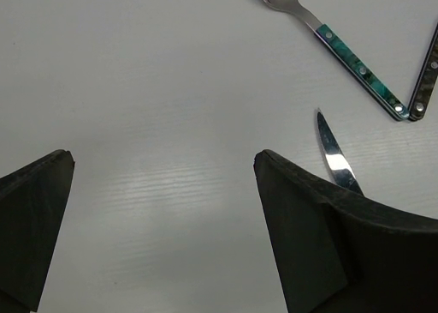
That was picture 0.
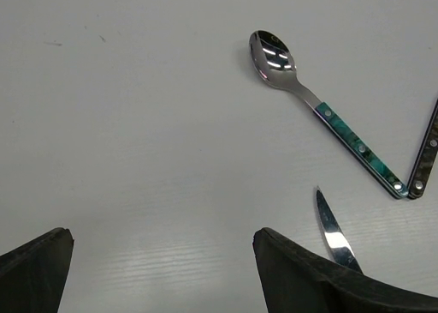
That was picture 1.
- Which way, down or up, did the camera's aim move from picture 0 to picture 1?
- Up.
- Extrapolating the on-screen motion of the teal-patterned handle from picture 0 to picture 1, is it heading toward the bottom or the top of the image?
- The bottom.
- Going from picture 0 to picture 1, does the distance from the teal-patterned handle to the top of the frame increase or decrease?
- Increase.
